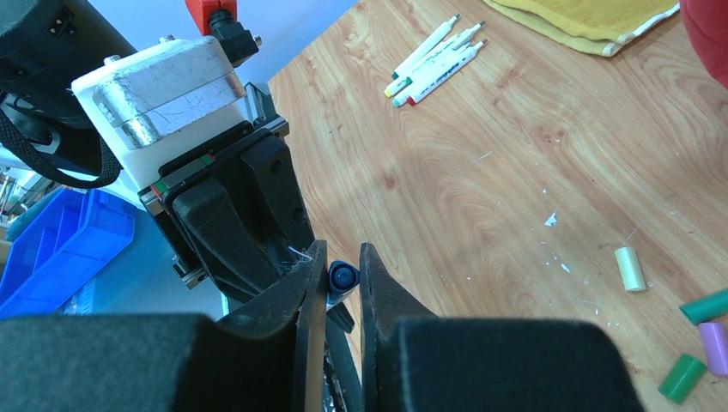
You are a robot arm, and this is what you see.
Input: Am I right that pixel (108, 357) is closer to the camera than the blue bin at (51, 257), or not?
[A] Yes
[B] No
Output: A
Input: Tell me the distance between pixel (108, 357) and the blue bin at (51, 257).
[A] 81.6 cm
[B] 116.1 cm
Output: A
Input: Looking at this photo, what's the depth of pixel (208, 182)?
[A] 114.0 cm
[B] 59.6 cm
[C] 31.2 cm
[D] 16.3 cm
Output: D
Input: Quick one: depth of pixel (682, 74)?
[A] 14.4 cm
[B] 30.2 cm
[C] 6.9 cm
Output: B
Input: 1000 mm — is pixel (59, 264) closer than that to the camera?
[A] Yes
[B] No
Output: A
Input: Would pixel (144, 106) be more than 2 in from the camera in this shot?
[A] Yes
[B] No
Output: A
